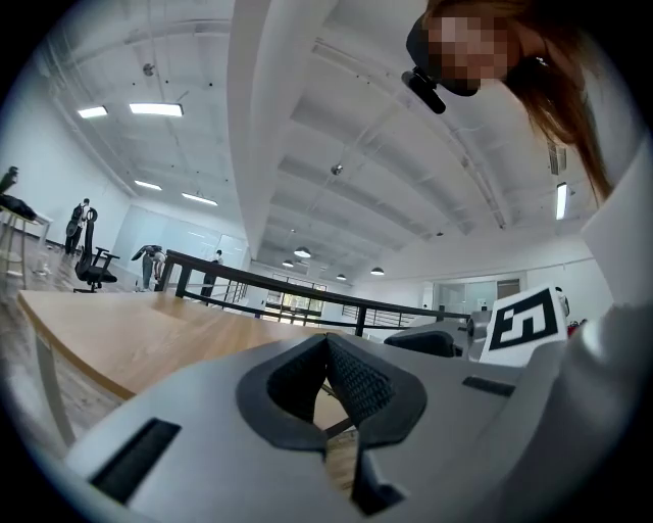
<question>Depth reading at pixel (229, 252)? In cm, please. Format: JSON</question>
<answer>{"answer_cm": 487}</answer>
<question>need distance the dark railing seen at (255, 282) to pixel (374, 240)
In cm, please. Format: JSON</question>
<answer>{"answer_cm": 545}</answer>
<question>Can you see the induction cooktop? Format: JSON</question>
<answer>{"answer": false}</answer>
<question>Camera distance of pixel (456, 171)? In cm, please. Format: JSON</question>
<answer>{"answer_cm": 237}</answer>
